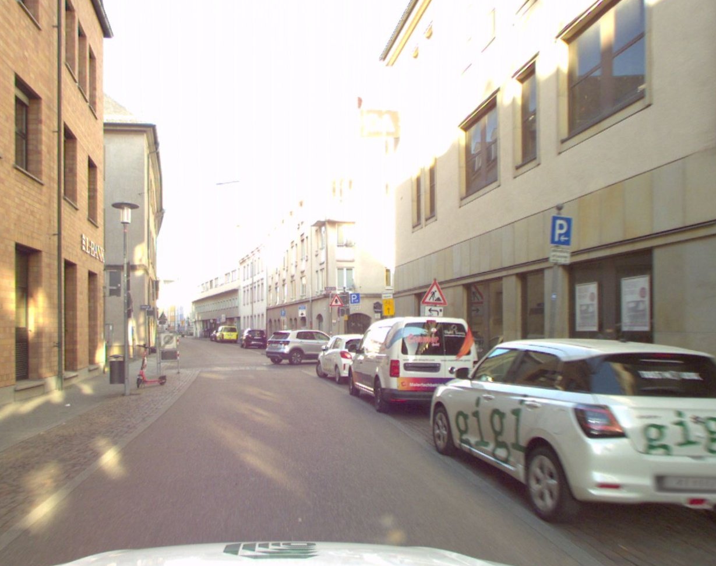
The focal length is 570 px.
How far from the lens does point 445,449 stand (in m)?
7.01

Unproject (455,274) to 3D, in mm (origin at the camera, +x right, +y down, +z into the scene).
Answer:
(2760, -224, 16964)

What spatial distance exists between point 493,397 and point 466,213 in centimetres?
1094

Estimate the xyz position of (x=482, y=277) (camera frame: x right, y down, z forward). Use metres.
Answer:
(3.11, -0.11, 15.23)

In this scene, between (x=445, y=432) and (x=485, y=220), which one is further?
(x=485, y=220)

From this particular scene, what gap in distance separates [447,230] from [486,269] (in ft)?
9.72

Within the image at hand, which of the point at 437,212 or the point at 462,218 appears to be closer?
the point at 462,218

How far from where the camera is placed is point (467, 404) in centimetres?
655

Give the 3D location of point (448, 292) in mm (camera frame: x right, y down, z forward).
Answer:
(2638, 307, 17499)

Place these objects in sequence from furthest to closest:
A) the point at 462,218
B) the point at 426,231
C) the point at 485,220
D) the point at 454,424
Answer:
the point at 426,231, the point at 462,218, the point at 485,220, the point at 454,424

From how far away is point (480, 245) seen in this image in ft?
50.1

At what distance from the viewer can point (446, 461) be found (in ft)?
22.1

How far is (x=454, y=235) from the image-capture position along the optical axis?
56.0ft

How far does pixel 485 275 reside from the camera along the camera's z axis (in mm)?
14949

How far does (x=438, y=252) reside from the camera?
18268 millimetres

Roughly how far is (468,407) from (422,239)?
1362 centimetres

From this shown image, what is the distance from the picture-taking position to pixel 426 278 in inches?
762

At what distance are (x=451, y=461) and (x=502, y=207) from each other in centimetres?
861

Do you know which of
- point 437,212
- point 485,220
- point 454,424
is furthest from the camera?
point 437,212

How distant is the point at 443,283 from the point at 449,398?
35.6 feet

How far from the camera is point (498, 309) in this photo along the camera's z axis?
1719cm

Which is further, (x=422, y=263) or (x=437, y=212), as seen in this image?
(x=422, y=263)

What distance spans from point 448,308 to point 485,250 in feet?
9.48
